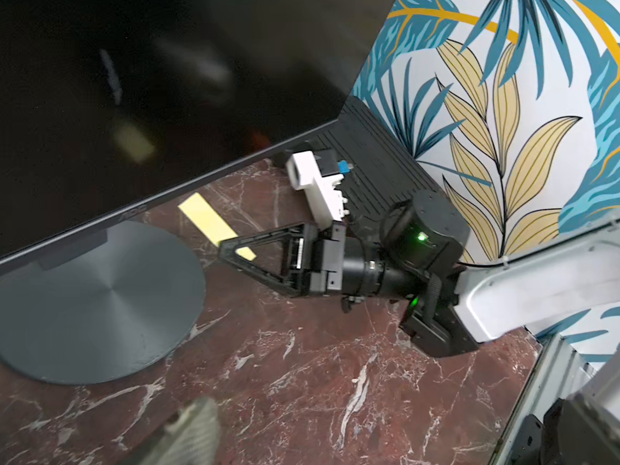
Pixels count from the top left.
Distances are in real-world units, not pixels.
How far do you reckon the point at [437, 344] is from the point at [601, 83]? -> ~48.1 cm
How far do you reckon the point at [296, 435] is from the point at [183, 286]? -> ~22.3 cm
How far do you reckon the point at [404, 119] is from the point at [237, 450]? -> ~65.6 cm
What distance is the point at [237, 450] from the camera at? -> The depth is 43.0 cm.
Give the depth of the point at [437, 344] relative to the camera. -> I'd say 35.8 cm.
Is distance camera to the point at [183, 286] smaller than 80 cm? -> Yes.
